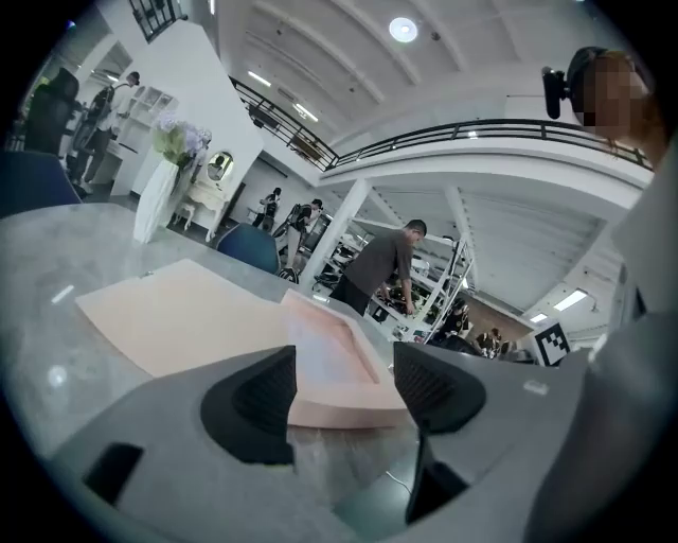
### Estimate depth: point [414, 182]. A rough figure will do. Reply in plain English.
The camera is separated from point [414, 182] by 7 feet.

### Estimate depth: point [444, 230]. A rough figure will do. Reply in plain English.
The camera is separated from point [444, 230] by 11 feet.

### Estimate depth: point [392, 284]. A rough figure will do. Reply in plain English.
The camera is separated from point [392, 284] by 6 feet.

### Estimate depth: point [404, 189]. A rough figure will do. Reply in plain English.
The camera is separated from point [404, 189] by 9 feet.

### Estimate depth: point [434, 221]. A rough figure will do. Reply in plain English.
The camera is separated from point [434, 221] by 10 feet.

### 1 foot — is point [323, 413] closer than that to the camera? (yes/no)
Yes.

